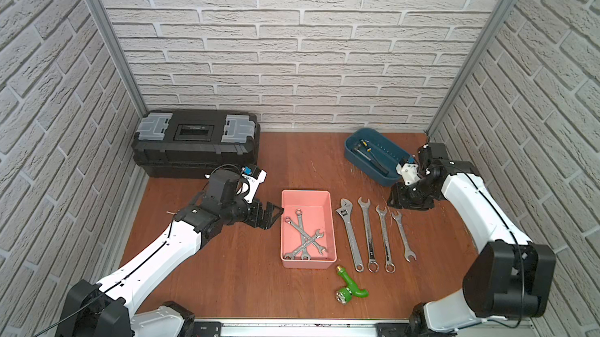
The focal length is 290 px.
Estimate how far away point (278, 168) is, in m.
1.115
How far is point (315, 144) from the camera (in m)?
1.187
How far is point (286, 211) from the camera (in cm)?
98.6
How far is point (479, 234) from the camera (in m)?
0.501
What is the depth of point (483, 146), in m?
0.953
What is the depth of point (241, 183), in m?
0.667
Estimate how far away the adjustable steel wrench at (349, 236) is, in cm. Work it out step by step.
Edge pixels: (342, 199), (356, 272)
True size ≈ 23.7 cm
Size in the image = √((356 - 342)² + (272 - 199)²) = 74 px
Distance = focal length × true size / size in the image = 290 × 23.7 / 74 = 92.9 cm
